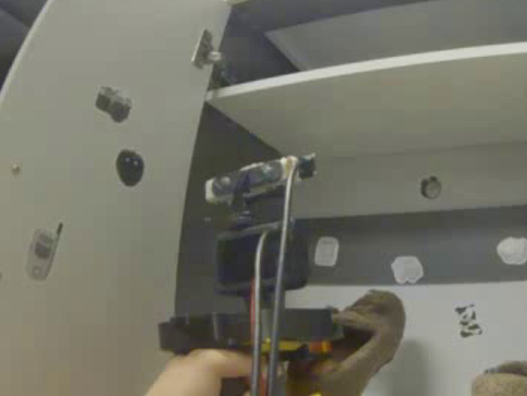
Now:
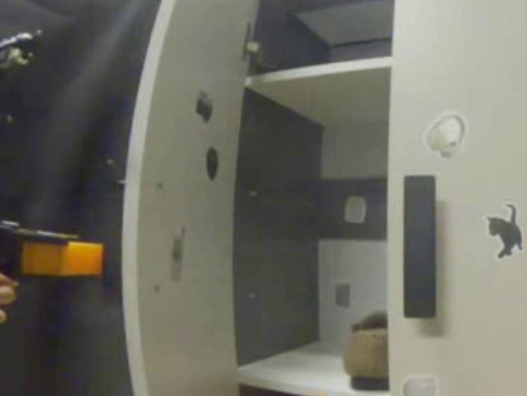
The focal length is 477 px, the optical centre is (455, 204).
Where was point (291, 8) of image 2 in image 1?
[263, 26]
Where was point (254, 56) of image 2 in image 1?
[216, 68]
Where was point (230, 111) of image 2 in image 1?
[177, 123]
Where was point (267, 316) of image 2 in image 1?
hidden
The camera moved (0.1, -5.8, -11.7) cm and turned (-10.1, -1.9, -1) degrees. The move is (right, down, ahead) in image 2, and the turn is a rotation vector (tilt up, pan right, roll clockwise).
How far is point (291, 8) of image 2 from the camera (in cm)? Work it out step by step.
Match in image 1: (263, 26)
Lens distortion: too large to triangulate
Estimated depth ~ 70.3 cm
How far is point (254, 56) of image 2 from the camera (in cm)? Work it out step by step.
Match in image 1: (216, 68)
Lens distortion: too large to triangulate
Estimated depth ~ 62.6 cm
